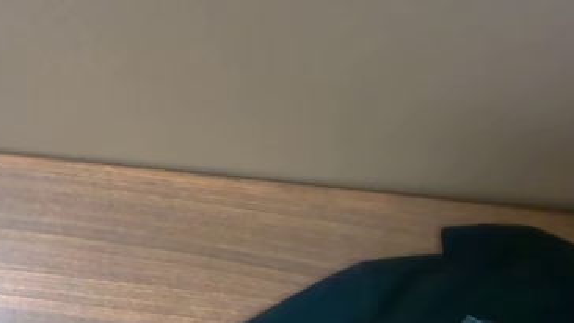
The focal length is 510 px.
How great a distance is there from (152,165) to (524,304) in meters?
0.40

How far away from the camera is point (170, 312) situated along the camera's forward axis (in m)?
0.47

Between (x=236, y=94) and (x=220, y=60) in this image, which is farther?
(x=236, y=94)

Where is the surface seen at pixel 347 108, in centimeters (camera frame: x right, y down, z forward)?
(5.4, -4.8, 47.9)

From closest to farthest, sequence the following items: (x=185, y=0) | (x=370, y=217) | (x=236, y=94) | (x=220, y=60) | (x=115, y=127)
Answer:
(x=185, y=0), (x=220, y=60), (x=236, y=94), (x=115, y=127), (x=370, y=217)

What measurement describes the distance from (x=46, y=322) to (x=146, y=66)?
0.25 meters

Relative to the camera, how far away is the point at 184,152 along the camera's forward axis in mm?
538

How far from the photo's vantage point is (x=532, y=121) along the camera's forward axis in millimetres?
490

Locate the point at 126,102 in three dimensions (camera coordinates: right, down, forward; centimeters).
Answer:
(-15.5, -5.7, 47.5)

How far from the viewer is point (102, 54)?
42.4cm

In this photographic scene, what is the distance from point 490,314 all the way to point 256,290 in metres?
0.22

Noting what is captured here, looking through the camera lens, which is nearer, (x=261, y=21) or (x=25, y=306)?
(x=261, y=21)

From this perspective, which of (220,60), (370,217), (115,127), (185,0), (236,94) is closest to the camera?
(185,0)

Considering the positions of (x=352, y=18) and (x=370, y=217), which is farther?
(x=370, y=217)

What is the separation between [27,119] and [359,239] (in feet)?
1.21

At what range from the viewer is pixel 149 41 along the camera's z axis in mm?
413

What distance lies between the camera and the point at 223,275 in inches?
19.58

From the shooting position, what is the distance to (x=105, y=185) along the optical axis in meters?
0.54

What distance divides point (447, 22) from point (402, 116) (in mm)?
110

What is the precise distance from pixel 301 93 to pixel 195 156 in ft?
0.49

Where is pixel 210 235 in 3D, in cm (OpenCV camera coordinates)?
(-7.9, 7.7, 52.1)

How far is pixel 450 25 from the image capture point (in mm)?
400

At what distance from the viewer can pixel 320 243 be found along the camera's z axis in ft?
1.76
